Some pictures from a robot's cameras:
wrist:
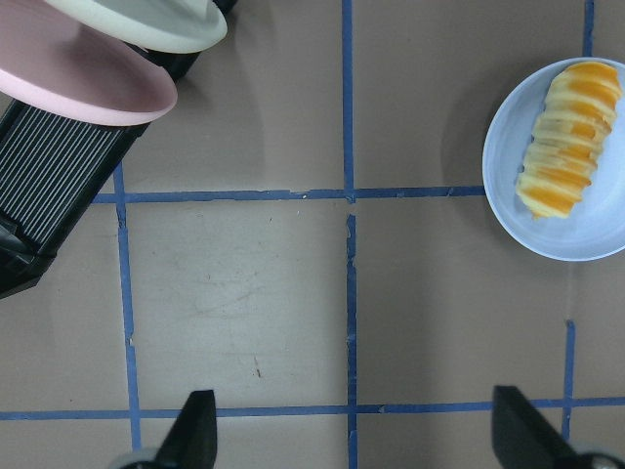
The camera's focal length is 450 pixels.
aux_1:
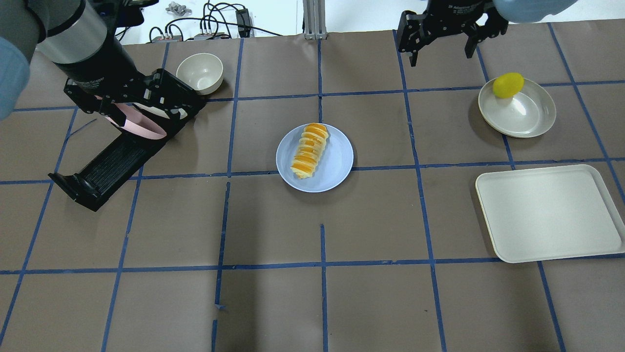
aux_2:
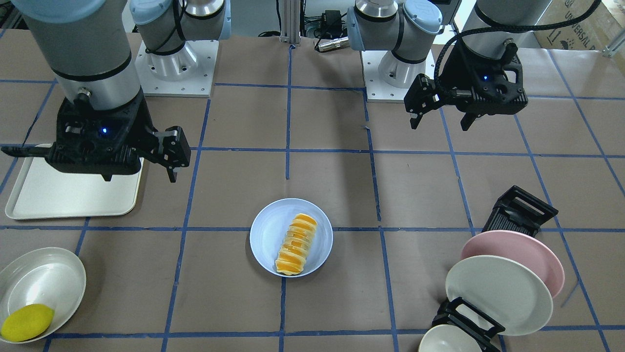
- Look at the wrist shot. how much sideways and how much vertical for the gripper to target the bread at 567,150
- 22.2 cm to the right, 10.7 cm up.
